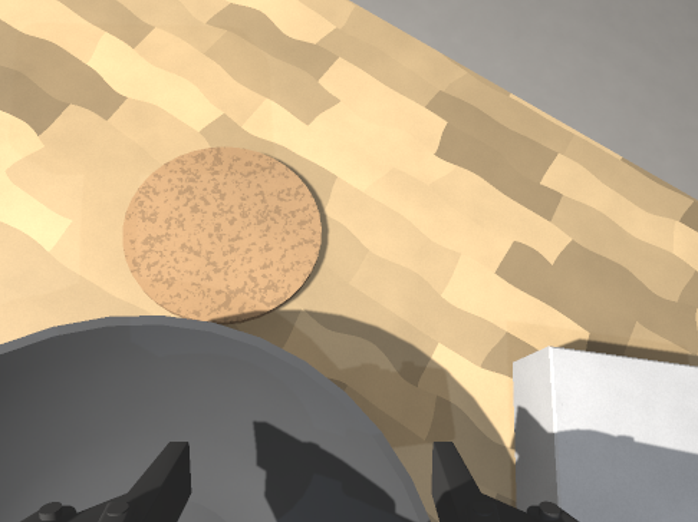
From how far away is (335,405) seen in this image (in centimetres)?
15.9

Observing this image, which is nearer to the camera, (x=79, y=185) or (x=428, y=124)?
(x=79, y=185)

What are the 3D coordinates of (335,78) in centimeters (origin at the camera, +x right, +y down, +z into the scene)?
(-0.7, -9.7, 27.0)

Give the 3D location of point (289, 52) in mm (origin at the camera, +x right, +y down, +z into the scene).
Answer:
(-32, -111, 272)

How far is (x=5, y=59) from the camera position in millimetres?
246

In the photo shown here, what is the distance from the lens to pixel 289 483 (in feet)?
0.590

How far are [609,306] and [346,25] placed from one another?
0.662 ft

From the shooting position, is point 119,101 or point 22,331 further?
point 119,101

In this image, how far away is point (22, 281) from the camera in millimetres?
207

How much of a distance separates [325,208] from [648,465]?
16.2 cm

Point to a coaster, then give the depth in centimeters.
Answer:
(221, 235), 22.2 centimeters

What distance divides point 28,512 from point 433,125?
237mm

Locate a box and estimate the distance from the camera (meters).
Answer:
(616, 442), 0.182 meters

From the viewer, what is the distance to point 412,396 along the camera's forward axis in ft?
0.694

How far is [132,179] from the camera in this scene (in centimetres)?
23.1

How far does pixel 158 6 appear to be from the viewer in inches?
10.69

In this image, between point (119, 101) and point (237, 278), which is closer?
point (237, 278)

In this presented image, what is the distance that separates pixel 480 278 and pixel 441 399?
59 millimetres

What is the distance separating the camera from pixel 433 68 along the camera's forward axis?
282mm
